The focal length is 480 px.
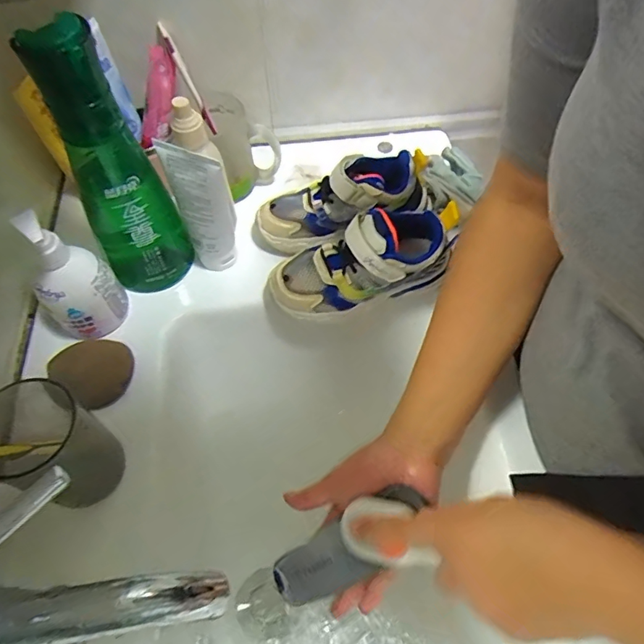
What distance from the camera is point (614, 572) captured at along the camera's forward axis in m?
0.265

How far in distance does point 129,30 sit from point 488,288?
0.419 m

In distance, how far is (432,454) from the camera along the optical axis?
0.390m

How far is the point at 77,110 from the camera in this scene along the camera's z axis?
33.8cm

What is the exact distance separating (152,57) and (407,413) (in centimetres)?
41.3

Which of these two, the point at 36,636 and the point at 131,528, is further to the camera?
the point at 131,528

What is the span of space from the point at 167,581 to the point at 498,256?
314 millimetres

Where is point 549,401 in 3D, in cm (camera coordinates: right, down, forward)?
(15.7, 5.5, 33.4)

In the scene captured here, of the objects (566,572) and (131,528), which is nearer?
(566,572)

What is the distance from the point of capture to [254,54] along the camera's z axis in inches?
20.61

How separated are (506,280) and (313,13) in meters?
0.361

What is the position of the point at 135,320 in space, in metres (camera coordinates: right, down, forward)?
(-0.184, -0.002, 0.473)

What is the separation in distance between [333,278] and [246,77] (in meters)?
0.260

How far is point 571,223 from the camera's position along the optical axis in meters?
0.191

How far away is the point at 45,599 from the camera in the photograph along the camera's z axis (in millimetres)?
266

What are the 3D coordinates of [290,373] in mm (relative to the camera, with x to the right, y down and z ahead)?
(-33, 54, 508)

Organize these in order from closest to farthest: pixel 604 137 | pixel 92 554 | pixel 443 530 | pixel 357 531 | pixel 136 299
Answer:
pixel 604 137 → pixel 443 530 → pixel 357 531 → pixel 92 554 → pixel 136 299

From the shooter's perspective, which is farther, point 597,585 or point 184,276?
point 184,276

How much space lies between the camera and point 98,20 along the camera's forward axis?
44.2 cm

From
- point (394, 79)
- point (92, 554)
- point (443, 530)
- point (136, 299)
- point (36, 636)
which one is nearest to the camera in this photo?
point (36, 636)

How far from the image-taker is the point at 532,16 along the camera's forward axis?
24.1cm

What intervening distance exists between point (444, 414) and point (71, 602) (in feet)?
0.921

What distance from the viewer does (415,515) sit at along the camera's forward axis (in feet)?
1.183
